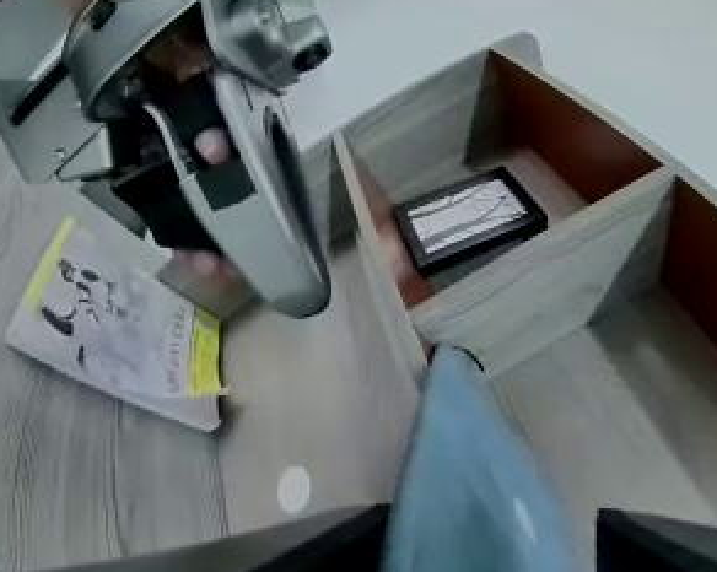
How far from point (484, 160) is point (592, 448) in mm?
392

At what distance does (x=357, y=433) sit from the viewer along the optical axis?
1.209 feet

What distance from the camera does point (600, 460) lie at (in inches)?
8.76

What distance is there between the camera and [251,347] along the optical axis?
54.0 cm

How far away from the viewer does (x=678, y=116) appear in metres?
0.349

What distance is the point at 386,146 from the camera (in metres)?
0.475

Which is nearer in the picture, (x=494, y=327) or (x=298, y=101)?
(x=494, y=327)

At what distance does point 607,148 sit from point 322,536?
0.329 meters

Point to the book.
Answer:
[489, 560]

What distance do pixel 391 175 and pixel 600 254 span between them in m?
0.329

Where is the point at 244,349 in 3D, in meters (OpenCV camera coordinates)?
(-0.164, 0.087, 0.547)

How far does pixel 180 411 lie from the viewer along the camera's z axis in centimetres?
45.0

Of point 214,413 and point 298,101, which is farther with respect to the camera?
point 298,101

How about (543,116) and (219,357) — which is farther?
(219,357)

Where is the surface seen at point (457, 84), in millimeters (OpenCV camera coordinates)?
(107, -252, 429)

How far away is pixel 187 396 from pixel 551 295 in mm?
427

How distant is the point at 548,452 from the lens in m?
0.250

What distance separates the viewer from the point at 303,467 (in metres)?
0.386
